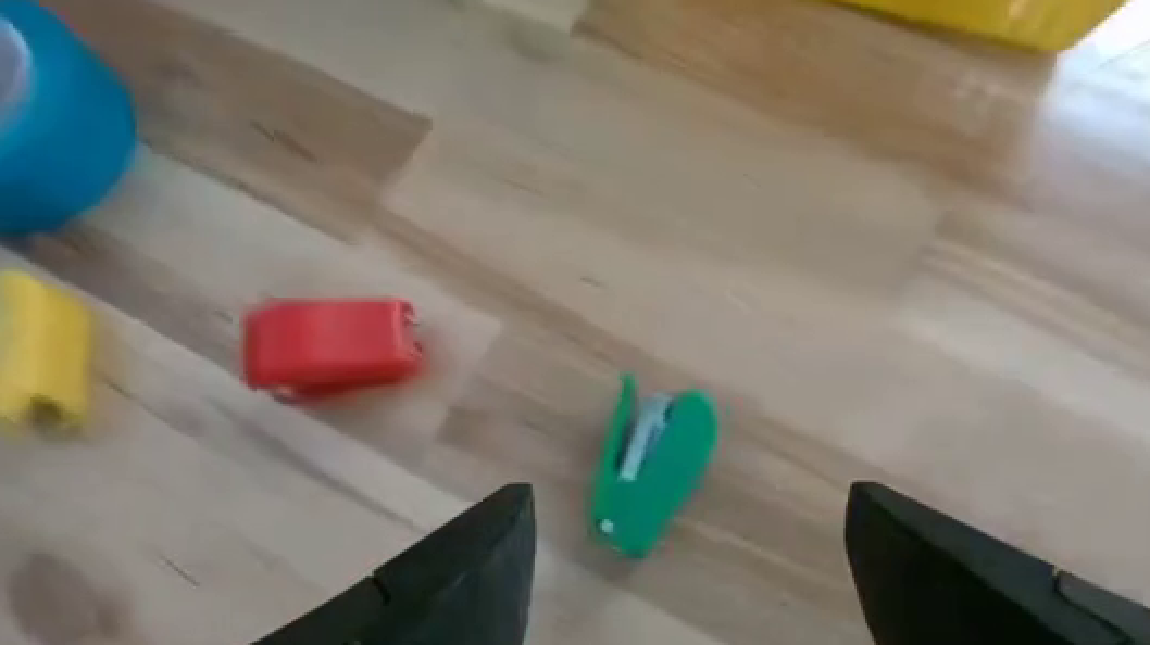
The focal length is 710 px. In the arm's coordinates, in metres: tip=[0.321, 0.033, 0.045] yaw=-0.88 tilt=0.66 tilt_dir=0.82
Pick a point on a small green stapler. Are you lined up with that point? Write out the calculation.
Small green stapler: pixel (661, 433)
Spot straight below the gripper: (706, 541)
Offset right in the image: about -0.010 m
Offset up in the image: about 0.022 m
Image right, in the arm's axes = (cos(yaw), sin(yaw)) = (cos(-0.88), sin(-0.88)) = (0.637, -0.771)
Image up, in the arm's axes = (-sin(yaw), cos(yaw)) = (0.771, 0.637)
Move = offset right * image right + offset up * image up = -0.010 * (0.637, -0.771) + 0.022 * (0.771, 0.637) = (0.011, 0.022) m
Target = tip + move = (0.321, 0.033) + (0.011, 0.022) = (0.332, 0.055) m
Distance to move = sqrt(0.011^2 + 0.022^2) = 0.025 m
Lined up (within 0.02 m)? 0.025 >= 0.02, so no
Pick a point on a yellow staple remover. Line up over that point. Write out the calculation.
Yellow staple remover: pixel (20, 348)
Spot straight below the gripper: (706, 541)
Offset right in the image: about -0.164 m
Offset up in the image: about 0.043 m
Image right, in the arm's axes = (cos(yaw), sin(yaw)) = (cos(-0.88), sin(-0.88)) = (0.637, -0.771)
Image up, in the arm's axes = (-sin(yaw), cos(yaw)) = (0.771, 0.637)
Move = offset right * image right + offset up * image up = -0.164 * (0.637, -0.771) + 0.043 * (0.771, 0.637) = (-0.071, 0.154) m
Target = tip + move = (0.321, 0.033) + (-0.071, 0.154) = (0.250, 0.187) m
Distance to move = sqrt((-0.071)^2 + 0.154^2) = 0.170 m
Already lined up (within 0.02 m)? 0.170 >= 0.02, so no
